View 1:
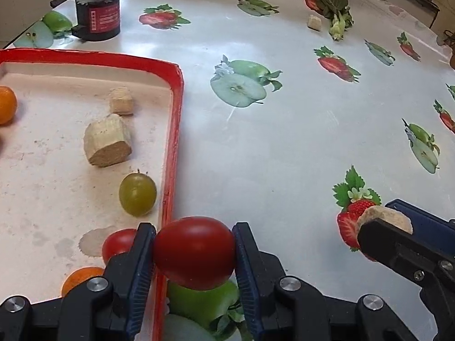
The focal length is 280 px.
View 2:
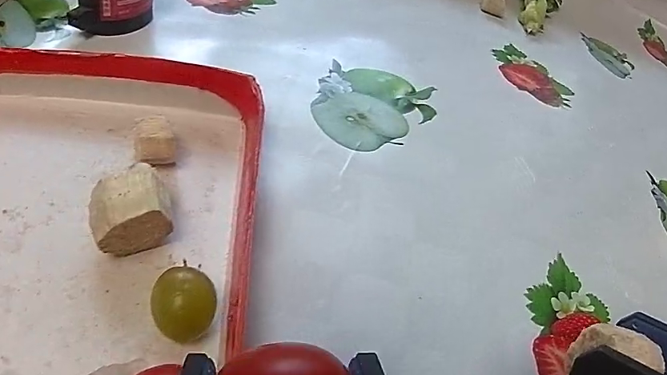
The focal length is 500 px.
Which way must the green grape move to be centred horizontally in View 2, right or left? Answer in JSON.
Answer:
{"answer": "right"}
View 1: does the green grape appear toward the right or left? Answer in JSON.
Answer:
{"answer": "left"}
